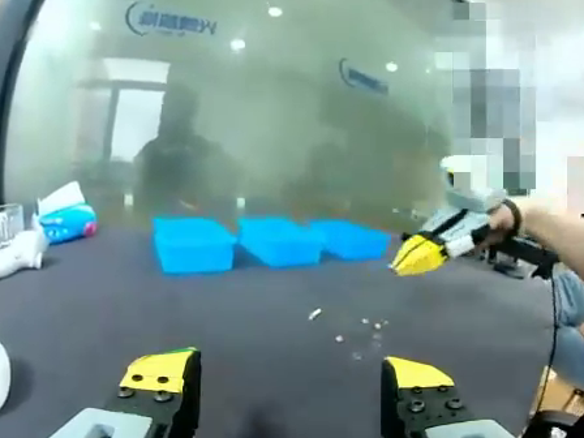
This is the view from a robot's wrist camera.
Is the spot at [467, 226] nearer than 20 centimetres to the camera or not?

no

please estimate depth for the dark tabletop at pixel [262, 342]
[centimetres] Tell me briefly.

25.0 centimetres from the camera.

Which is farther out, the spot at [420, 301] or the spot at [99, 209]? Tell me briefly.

The spot at [99, 209] is more distant.

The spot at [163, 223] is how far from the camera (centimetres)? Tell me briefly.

47.3 centimetres.

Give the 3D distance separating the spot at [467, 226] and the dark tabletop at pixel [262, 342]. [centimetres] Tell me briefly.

Approximately 26.7 centimetres.

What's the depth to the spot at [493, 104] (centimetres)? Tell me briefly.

I'd say 90.1 centimetres.

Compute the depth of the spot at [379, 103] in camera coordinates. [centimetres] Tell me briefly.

It's about 89.0 centimetres away.

